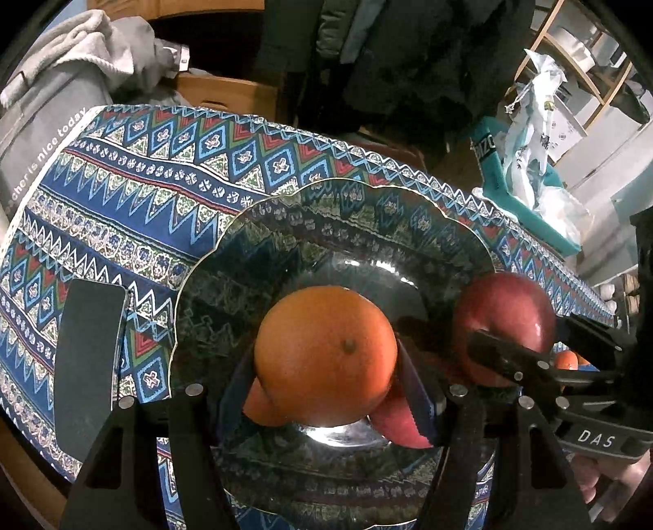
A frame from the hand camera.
which one closer to camera, the patterned cloth near (143, 163) or the spot at (489, 294)?
The spot at (489, 294)
For this photo, is the spot at (430, 285) or the spot at (364, 334) closer to the camera?
The spot at (364, 334)
the camera and the spot at (216, 166) less than 0.1 metres apart?
No
Taking 0.09 metres as the threshold, is the spot at (317, 274) beyond it from the camera?
Yes
What is the distance between the camera and the spot at (324, 357)?
~0.085 metres
How far is the spot at (354, 335) from where the picture was taken?
~0.091 metres
What's the length of the vector from the patterned cloth near (143, 163) to the spot at (317, 274)?
~0.203 metres
